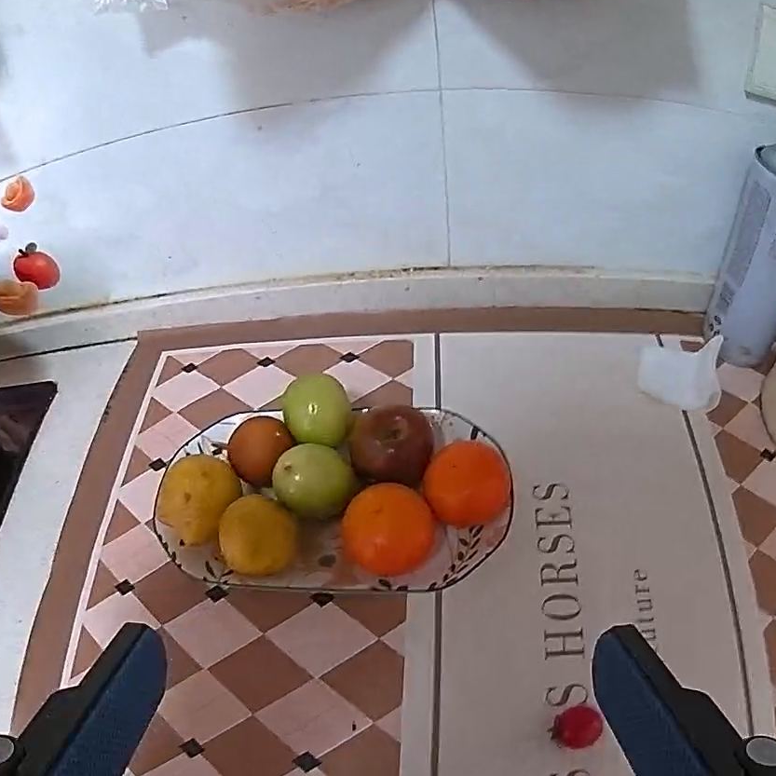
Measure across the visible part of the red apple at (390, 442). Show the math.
Actual size ~ 5.9 cm
Edges: (351, 437), (433, 449)
Size in pixels = sqrt((433 - 351)**2 + (449 - 437)**2) = 83 px
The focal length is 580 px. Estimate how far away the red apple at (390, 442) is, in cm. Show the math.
Depth = focal length * actual size / size in pixels = 580 * 5.9 / 83 = 41.2 cm
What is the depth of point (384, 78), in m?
0.37
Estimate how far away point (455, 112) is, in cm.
39.3
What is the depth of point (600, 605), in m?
0.38
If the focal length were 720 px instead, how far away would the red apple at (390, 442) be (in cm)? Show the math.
Depth = focal length * actual size / size in pixels = 720 * 5.9 / 83 = 51.2 cm
